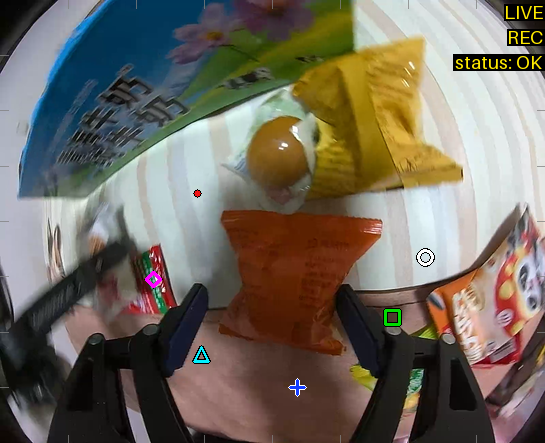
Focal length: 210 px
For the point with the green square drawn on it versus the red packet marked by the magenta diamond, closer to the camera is the point with the green square drawn on it.
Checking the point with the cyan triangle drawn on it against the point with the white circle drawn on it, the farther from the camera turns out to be the point with the cyan triangle drawn on it.
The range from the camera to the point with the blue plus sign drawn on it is 5.7 in.
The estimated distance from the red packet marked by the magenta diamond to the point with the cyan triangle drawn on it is 3.3 in.
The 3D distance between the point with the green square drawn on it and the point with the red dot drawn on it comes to 6.4 in.
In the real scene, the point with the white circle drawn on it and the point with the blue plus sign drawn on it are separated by 5.7 in, point to point.
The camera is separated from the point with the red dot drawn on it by 5.9 in.
